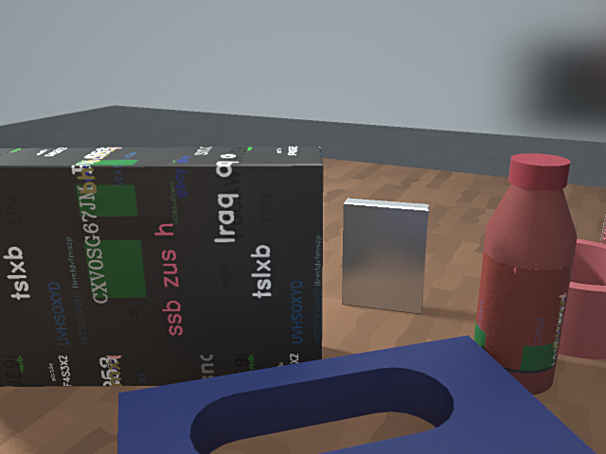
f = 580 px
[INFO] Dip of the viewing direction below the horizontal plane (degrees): 20 deg
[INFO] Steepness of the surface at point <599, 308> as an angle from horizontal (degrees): 90 deg
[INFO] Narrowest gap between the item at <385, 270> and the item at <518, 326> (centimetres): 6 cm
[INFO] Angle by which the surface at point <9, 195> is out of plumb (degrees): 0 deg
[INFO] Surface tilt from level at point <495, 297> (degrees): 90 deg
